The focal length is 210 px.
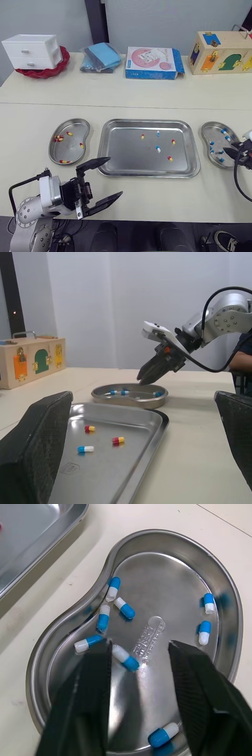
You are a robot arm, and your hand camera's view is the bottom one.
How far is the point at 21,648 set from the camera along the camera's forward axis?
139 mm

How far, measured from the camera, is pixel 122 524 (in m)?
0.20

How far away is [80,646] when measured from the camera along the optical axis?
0.14 meters

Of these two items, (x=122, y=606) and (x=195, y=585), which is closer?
(x=122, y=606)

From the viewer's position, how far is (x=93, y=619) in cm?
15.0

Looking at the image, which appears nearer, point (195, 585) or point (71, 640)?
point (71, 640)

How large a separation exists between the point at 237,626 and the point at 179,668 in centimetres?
9.7

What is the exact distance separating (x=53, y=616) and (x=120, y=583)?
58mm

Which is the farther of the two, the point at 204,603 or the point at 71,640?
the point at 204,603

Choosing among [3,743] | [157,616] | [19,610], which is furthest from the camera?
[157,616]

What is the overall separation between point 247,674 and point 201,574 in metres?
0.10

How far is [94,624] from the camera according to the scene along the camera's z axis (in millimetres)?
149

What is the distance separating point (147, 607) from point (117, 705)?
8.0 centimetres

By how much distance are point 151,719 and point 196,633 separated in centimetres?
7.8

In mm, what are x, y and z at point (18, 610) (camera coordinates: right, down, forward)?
(-77, -14, 147)

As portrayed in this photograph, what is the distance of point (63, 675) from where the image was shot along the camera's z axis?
0.13 metres

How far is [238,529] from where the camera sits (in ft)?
0.77

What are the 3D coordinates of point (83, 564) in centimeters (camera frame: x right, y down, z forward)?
(-3.6, -5.6, 17.4)

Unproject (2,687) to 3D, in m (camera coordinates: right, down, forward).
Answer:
(-0.077, 0.036, 0.128)

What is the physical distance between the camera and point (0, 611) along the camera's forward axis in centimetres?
14.3

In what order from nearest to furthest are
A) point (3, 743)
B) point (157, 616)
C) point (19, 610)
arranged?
point (3, 743)
point (19, 610)
point (157, 616)

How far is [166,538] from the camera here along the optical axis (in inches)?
7.00

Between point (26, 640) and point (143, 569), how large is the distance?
0.361 feet
